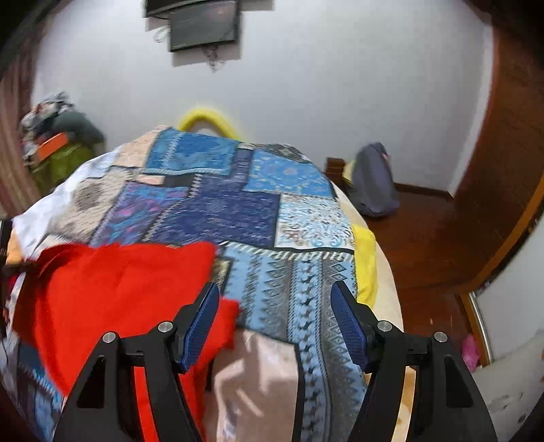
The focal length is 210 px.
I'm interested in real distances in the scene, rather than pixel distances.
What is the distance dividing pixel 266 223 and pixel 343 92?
1.141 meters

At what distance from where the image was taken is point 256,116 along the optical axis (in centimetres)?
115.1

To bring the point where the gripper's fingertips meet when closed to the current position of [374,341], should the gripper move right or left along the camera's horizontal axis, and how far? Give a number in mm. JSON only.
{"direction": "right", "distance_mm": 39}

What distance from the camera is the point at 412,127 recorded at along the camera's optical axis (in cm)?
112.2

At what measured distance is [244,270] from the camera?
0.281 metres

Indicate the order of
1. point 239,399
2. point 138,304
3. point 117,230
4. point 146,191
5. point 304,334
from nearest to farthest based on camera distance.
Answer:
point 239,399 < point 138,304 < point 304,334 < point 117,230 < point 146,191

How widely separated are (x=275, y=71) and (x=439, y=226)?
157.0cm

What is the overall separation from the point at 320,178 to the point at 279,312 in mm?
349

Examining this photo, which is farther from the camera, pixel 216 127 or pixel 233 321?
pixel 216 127

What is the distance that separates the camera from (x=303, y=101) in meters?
1.077

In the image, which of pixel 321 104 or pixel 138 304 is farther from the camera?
pixel 321 104

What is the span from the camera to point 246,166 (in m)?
0.492

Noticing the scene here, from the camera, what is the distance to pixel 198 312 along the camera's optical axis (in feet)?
0.279

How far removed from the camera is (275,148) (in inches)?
23.64

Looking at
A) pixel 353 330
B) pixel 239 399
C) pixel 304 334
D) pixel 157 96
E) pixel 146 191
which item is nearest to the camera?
pixel 353 330

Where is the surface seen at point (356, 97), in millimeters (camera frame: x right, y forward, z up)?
(506, 1031, 819)

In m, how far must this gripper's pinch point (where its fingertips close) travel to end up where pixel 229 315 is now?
0.078

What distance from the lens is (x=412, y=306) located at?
0.801 metres

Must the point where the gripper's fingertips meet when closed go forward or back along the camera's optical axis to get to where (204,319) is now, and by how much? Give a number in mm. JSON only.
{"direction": "back", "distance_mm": 41}

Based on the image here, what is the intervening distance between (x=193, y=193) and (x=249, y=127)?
93.9 cm

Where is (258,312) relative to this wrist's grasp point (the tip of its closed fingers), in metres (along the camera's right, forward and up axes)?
(-0.021, 0.110, -0.063)

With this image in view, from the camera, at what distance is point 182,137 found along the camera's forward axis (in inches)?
21.11

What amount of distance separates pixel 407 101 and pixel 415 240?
3.083ft

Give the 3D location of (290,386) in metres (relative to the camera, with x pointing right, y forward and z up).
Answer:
(0.016, 0.160, -0.151)

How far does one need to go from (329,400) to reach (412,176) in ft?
5.846

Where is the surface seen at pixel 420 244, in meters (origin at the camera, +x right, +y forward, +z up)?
(0.931, 1.099, -0.098)

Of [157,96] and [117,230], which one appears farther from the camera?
[157,96]
